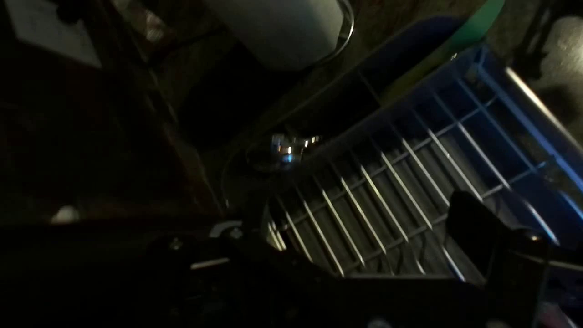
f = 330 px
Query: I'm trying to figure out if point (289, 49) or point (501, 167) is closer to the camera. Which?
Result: point (501, 167)
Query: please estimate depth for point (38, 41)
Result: roughly 472 millimetres
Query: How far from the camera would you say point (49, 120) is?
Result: roughly 397 millimetres
